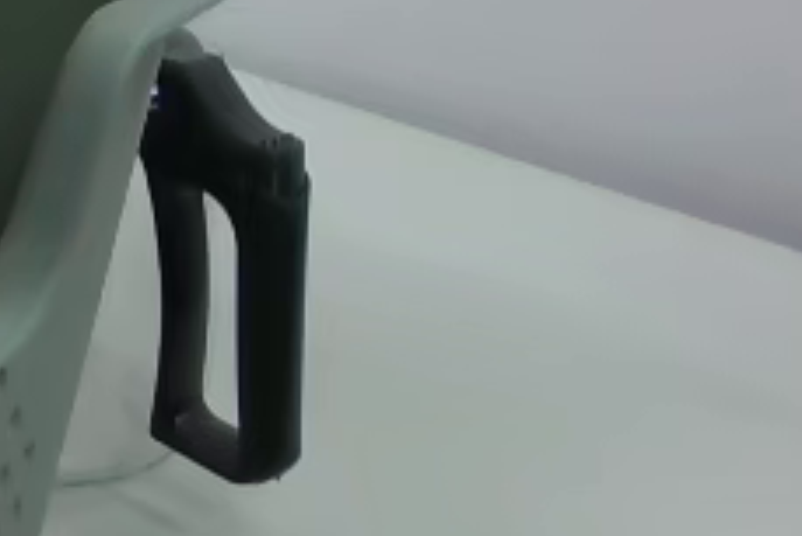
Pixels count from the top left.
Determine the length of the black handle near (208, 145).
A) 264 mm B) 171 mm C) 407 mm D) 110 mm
D

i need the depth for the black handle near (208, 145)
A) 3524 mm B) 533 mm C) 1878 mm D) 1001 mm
B

